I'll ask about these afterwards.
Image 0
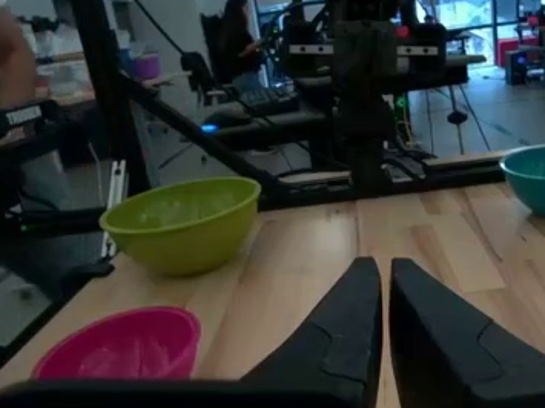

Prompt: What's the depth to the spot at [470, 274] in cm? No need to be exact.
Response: 48

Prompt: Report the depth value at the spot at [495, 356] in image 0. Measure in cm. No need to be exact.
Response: 6

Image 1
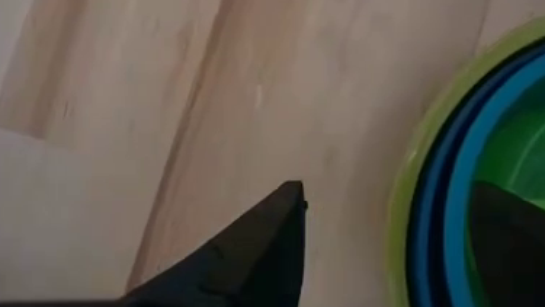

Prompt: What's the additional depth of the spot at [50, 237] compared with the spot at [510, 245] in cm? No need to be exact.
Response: 19

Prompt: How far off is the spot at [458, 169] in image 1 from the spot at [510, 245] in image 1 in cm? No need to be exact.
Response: 9

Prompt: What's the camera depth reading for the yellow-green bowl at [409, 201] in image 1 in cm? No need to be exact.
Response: 17

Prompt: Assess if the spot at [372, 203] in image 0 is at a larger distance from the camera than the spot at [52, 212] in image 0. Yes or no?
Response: no

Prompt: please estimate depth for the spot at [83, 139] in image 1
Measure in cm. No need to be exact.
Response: 26

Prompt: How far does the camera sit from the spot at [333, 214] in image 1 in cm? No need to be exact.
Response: 25

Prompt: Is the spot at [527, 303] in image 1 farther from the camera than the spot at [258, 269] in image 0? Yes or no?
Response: no

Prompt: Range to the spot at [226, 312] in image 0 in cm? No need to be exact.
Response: 51

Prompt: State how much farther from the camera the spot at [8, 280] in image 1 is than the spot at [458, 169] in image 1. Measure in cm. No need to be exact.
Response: 10

